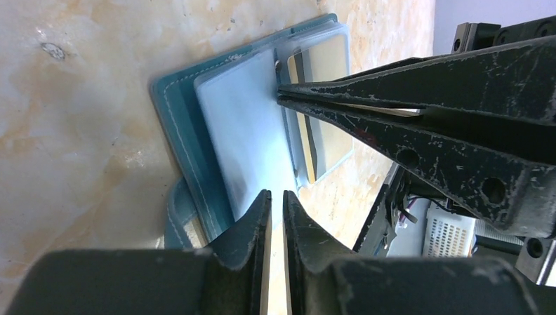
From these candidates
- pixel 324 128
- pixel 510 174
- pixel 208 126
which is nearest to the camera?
pixel 510 174

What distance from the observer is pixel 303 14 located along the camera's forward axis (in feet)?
0.623

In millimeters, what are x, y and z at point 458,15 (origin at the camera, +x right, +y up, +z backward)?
(361, 284, -602)

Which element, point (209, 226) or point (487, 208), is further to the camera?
point (209, 226)

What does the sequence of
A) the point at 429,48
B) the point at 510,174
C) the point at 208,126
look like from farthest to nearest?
the point at 429,48, the point at 208,126, the point at 510,174

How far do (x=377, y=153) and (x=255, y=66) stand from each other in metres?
0.266

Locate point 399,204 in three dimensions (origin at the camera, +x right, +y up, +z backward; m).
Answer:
(0.187, -0.073, -0.466)

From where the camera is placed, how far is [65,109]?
89 mm

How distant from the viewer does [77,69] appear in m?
0.090

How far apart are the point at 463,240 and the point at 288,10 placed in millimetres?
816

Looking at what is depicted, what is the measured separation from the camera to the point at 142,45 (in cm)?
10.6

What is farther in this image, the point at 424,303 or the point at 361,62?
the point at 361,62

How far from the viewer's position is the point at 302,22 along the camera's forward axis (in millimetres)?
190

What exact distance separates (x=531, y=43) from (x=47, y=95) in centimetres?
13.1

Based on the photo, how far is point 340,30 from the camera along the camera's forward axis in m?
0.195

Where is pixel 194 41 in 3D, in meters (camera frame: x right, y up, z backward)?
(-0.034, 0.048, -0.125)

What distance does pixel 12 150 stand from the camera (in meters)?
0.081

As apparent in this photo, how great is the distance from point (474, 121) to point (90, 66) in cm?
12.5

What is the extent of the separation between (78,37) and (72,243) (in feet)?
0.211

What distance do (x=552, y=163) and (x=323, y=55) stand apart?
0.427 ft

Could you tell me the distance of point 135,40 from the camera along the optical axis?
0.341 ft

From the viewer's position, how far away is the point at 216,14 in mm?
132

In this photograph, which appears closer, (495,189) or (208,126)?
(495,189)
